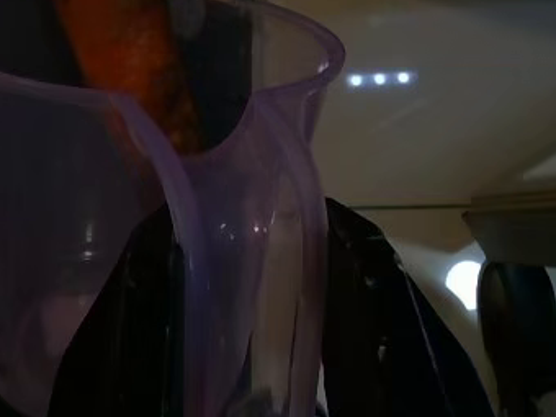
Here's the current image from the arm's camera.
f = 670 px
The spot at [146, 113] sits 12.5cm from the camera.
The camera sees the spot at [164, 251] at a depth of 8.8cm.
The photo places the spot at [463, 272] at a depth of 68.5cm.
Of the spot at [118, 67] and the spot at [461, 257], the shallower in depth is the spot at [118, 67].
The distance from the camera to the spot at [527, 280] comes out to 63.5cm.
